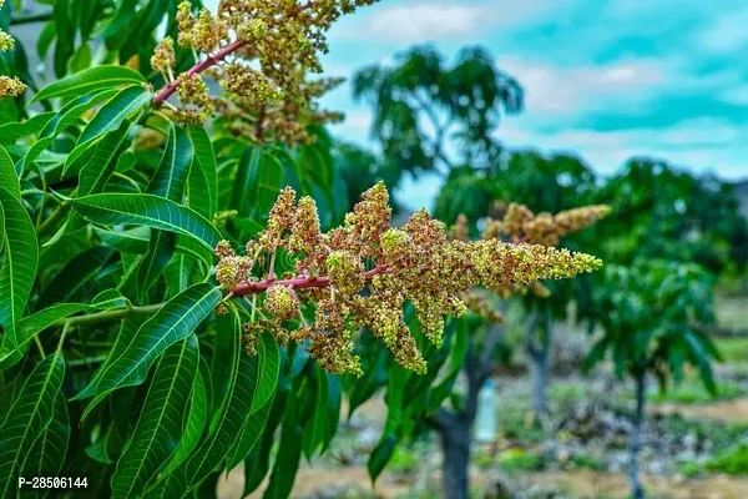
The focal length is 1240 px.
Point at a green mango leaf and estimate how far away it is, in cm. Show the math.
Location: (147, 215)
Edge pixels: (70, 200), (220, 232)
Size in pixels = sqrt((220 - 70)**2 + (232 - 200)**2) = 153 px
Physical size ~ 13.6 cm
Depth = focal length * physical size / size in pixels = 1240 * 13.6 / 153 = 110.2 cm
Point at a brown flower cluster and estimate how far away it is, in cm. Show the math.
Location: (369, 277)
Edge pixels: (223, 285), (597, 266)
Size in pixels = sqrt((597 - 223)**2 + (285 - 266)**2) = 374 px
Physical size ~ 32.3 cm
Depth = focal length * physical size / size in pixels = 1240 * 32.3 / 374 = 107.1 cm
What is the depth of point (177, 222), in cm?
110.4
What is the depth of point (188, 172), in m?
1.160
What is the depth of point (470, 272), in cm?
106.5
